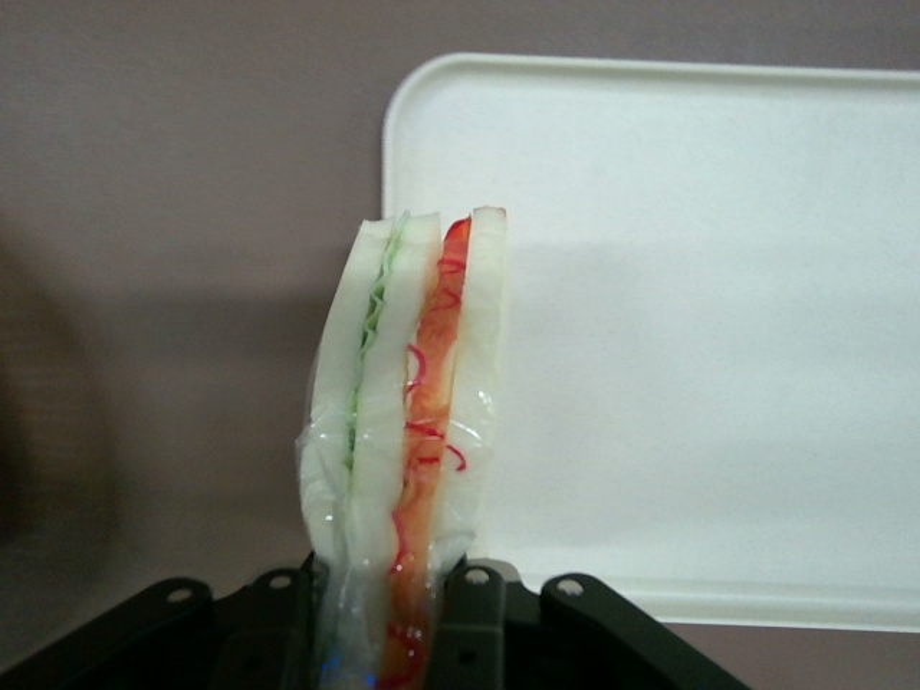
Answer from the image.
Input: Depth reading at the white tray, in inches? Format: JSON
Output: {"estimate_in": 10.7}
